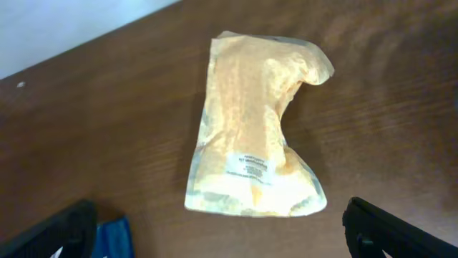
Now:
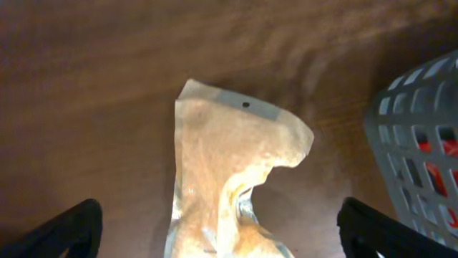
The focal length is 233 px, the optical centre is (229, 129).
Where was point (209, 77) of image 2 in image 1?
hidden
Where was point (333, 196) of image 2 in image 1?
[420, 191]
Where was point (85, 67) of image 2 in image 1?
[167, 70]
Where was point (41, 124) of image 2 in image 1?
[133, 117]
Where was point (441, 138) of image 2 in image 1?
out of view
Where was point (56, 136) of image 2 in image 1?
[142, 126]
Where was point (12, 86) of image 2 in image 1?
[117, 89]
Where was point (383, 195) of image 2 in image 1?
out of view
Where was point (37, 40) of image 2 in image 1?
[136, 53]
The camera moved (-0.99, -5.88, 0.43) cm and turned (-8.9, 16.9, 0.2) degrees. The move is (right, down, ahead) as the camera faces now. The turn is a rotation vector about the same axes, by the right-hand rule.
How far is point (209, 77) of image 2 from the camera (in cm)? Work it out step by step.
Match in image 1: hidden, so can't triangulate
Depth ≈ 27.2 cm
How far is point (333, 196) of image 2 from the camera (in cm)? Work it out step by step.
Match in image 1: (420, 191)
Lens distortion: small
Corrected for the turn = (420, 191) rotated by (8.9, -16.9, -0.2) degrees = (322, 146)
Shift in y = 146 - 196 = -50 px
Pixels from centre = 146 - 129 = 17 px
Depth = (focal length × move down - pixels from centre × move ahead) / shift = (233 × (-5.88) - 17 × 0.43) / (-50) = (-1370.04 - 7.31) / (-50) = -1377.35 / (-50) = 27.5 cm
